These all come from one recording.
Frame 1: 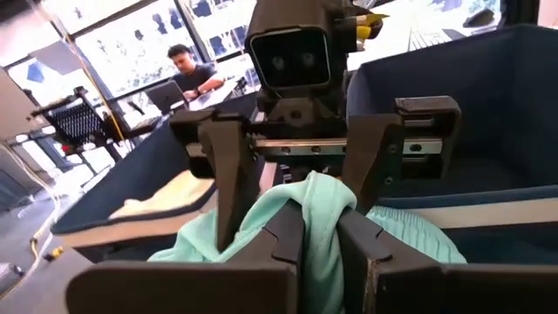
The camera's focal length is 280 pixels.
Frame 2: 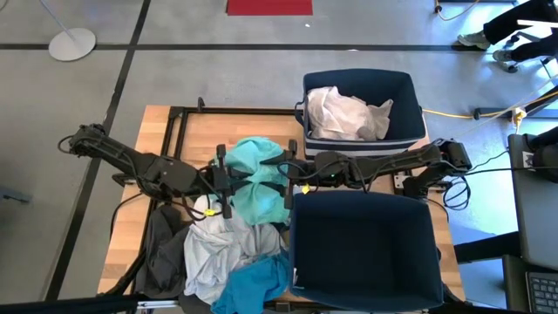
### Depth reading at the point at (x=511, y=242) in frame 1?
Its depth is about 0.22 meters.

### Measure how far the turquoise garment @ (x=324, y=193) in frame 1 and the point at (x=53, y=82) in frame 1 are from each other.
Around 4.59 meters, point to point.

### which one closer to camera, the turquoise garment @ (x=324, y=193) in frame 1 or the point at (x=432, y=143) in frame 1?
The nearer one is the turquoise garment @ (x=324, y=193) in frame 1.

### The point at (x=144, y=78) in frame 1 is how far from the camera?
Around 3.66 meters.

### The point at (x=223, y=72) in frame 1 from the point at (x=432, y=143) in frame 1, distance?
The distance is about 2.90 meters.

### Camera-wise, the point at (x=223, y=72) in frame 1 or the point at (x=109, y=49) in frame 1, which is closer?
The point at (x=223, y=72) in frame 1 is nearer the lens.

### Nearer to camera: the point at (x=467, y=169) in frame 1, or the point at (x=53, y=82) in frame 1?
Should be the point at (x=467, y=169) in frame 1.

